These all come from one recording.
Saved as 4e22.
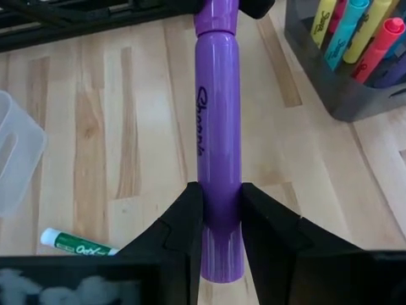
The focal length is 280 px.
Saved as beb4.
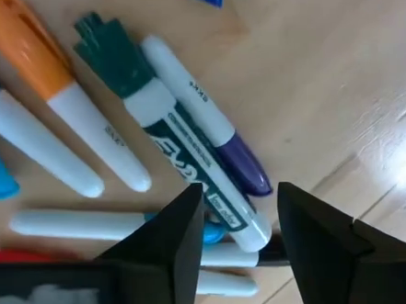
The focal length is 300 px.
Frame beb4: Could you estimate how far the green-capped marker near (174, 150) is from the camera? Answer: That's 11.6 centimeters.
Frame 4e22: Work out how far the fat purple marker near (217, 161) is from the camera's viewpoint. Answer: Estimated at 9.9 centimeters.
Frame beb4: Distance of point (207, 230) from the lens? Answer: Roughly 13.9 centimeters.
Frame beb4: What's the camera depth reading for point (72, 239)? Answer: Around 13.4 centimeters.
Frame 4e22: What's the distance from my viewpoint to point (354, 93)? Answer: The depth is 28.5 centimeters.
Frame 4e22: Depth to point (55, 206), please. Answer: It's about 33.4 centimeters away.
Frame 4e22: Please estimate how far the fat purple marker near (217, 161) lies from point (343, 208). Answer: 26.1 centimeters or so.
